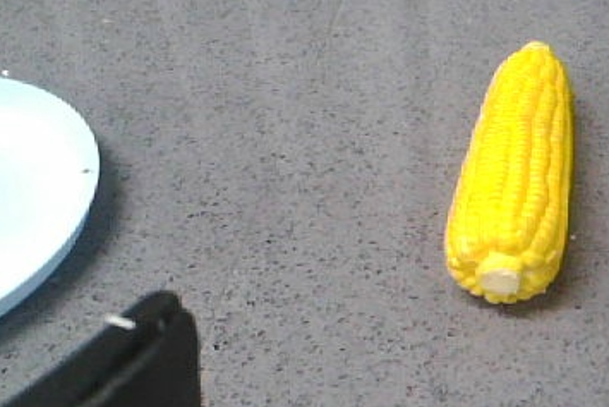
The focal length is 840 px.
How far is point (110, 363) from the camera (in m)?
0.09
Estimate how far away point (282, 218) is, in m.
0.41
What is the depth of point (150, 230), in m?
0.41
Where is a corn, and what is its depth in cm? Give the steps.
Location: (508, 212)
Opposite edges: (466, 161), (570, 184)
Size in the image = √((570 - 466)² + (184 - 161)²) = 107 px
True size ≈ 4.7 cm
Distance from the camera = focal length · true size / size in the image = 840 · 4.7 / 107 = 36.9 cm
